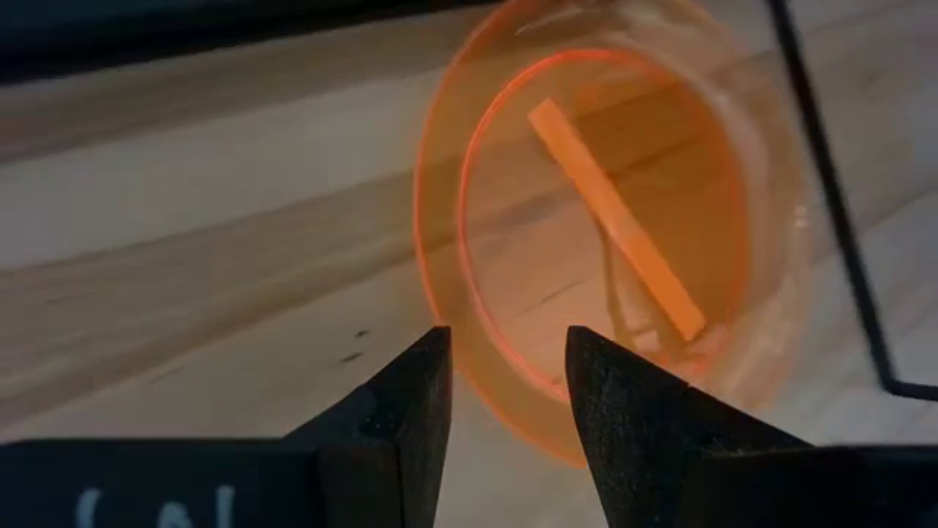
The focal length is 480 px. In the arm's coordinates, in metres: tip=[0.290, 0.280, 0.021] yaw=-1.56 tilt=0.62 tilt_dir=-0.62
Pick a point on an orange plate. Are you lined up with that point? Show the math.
Orange plate: pixel (616, 220)
Going straight down, the gripper lands at: (467, 348)
Gap right in the image ≈ 0.053 m
Gap up in the image ≈ 0.042 m
Image right, in the arm's axes = (cos(yaw), sin(yaw)) = (cos(-1.56), sin(-1.56)) = (0.011, -1.000)
Image up, in the arm's axes = (-sin(yaw), cos(yaw)) = (1.000, 0.011)
Move = gap right · image right + gap up · image up = 0.053 · (0.011, -1.000) + 0.042 · (1.000, 0.011) = (0.043, -0.053) m
Target = tip + move = (0.290, 0.280) + (0.043, -0.053) = (0.333, 0.227) m
Length of the move = √(0.043² + (-0.053)²) = 0.068 m
Lined up (within 0.02 m)? 0.068 ≥ 0.02, so no
